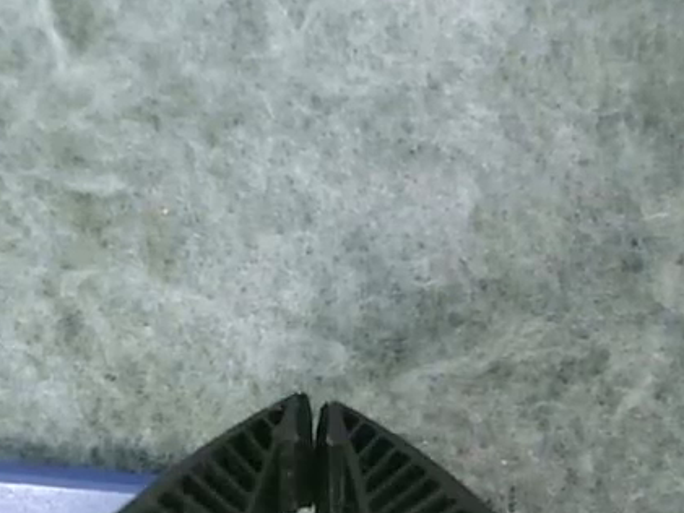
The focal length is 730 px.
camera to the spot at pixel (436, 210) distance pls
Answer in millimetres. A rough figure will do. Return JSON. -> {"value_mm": 147}
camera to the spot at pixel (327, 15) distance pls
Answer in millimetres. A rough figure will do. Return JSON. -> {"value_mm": 146}
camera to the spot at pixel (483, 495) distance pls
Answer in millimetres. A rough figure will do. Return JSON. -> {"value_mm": 146}
